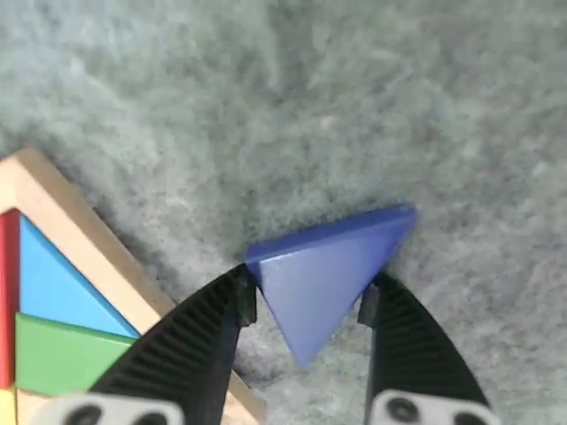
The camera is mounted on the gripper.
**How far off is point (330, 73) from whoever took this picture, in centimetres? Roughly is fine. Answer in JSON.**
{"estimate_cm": 9}

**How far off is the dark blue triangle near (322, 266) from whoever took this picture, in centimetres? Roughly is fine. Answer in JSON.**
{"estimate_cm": 11}

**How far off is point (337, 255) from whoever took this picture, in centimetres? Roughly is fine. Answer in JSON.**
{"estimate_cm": 11}

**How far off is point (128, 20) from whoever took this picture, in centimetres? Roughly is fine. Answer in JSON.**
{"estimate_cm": 9}

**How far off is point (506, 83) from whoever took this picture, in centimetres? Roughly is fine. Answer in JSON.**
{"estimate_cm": 9}

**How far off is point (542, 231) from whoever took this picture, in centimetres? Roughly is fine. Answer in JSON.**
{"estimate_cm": 11}

